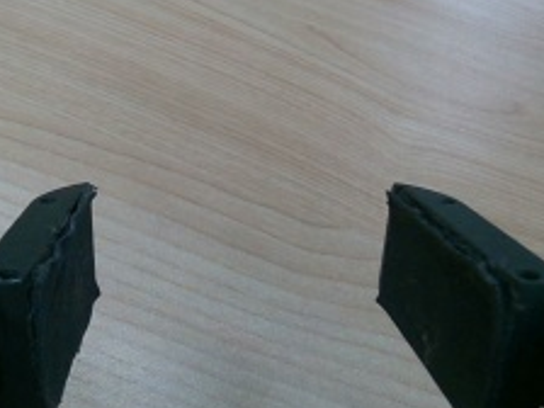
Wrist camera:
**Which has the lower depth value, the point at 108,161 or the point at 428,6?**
The point at 108,161

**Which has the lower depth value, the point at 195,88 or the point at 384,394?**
The point at 384,394

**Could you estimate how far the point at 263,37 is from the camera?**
About 22.6 cm

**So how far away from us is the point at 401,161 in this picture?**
About 21.0 cm

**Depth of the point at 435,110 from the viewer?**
About 23.0 cm

